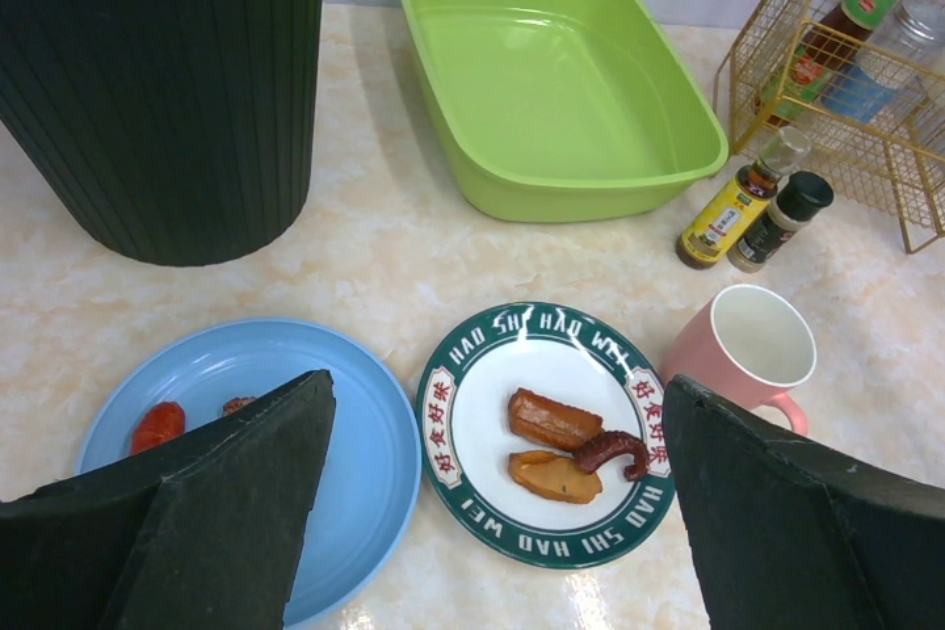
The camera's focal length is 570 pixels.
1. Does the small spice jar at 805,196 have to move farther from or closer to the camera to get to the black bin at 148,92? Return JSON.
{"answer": "closer"}
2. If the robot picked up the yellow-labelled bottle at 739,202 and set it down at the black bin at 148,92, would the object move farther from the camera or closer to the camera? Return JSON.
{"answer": "closer"}
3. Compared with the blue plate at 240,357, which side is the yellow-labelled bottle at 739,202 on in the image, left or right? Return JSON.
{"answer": "right"}
